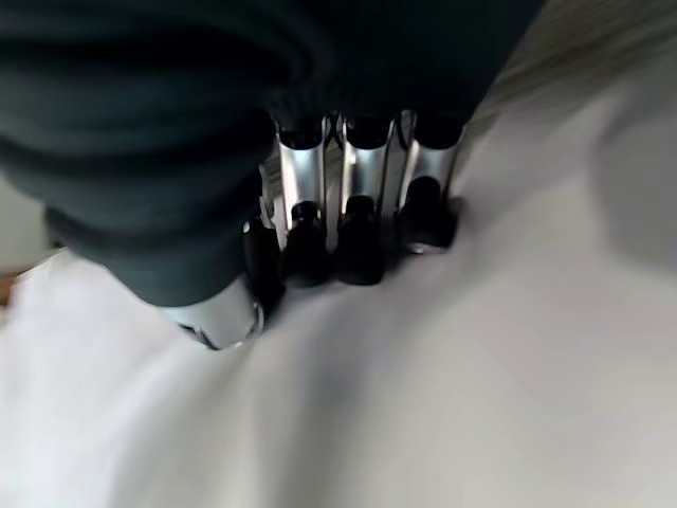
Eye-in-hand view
Input: If I drew a straight line from the spot at (x=346, y=26) to the spot at (x=610, y=282), how long would it be (millimeters)? Reply in plain English.
Output: The actual distance between the spot at (x=346, y=26) and the spot at (x=610, y=282) is close to 96 mm.
Input: Is it the spot at (x=346, y=26) or the spot at (x=575, y=268) that's farther from the camera? Reply in plain English.
Output: Of the pair the spot at (x=346, y=26) and the spot at (x=575, y=268), the one farther out is the spot at (x=575, y=268).
Input: Give me the depth of the spot at (x=610, y=282). Report lengths in millimeters. Reply in plain English.
Output: Measured from the camera, the spot at (x=610, y=282) is 93 mm away.
Input: Work out how far the spot at (x=428, y=340) is from the spot at (x=408, y=42). Report lengths in millimeters. Reply in plain English.
Output: The spot at (x=428, y=340) and the spot at (x=408, y=42) are 86 mm apart.
Input: Say which is more distant from the camera: the spot at (x=408, y=42) or the spot at (x=611, y=194). Reply in plain English.
Output: Between the spot at (x=408, y=42) and the spot at (x=611, y=194), the more distant from the lens is the spot at (x=611, y=194).
Input: the depth at the spot at (x=428, y=340) (millimeters)? Reply in plain English.
Output: The spot at (x=428, y=340) lies at roughly 114 mm from the camera.
